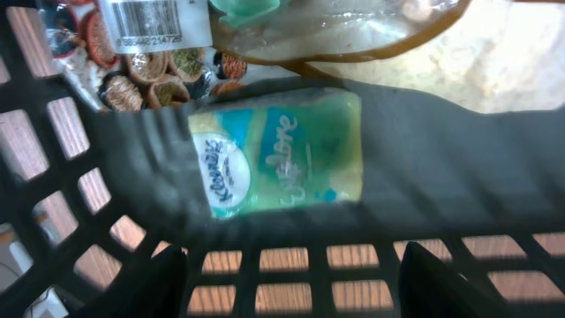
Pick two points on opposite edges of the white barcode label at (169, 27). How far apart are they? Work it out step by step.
Physical size: about 3.9 cm
Endpoints: (105, 27), (209, 27)
Size in pixels = 209 - 105 = 104 px
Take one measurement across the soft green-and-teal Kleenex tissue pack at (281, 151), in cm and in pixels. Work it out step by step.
Physical size: about 7.2 cm
Endpoints: (198, 163), (361, 140)
Size in pixels = sqrt((361 - 198)^2 + (163 - 140)^2) = 165 px
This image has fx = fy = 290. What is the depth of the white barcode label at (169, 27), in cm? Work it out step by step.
Distance from the camera = focal length * physical size / size in pixels = 290 * 3.9 / 104 = 10.9 cm
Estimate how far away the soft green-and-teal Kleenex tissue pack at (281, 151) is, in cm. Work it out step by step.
Distance from the camera = focal length * physical size / size in pixels = 290 * 7.2 / 165 = 12.7 cm
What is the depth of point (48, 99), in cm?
11.8
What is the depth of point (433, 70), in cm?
12.4
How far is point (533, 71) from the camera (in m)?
0.12
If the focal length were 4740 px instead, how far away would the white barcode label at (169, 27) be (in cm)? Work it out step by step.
Distance from the camera = focal length * physical size / size in pixels = 4740 * 3.9 / 104 = 177.8 cm
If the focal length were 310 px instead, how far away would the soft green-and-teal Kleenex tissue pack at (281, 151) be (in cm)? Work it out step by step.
Distance from the camera = focal length * physical size / size in pixels = 310 * 7.2 / 165 = 13.5 cm
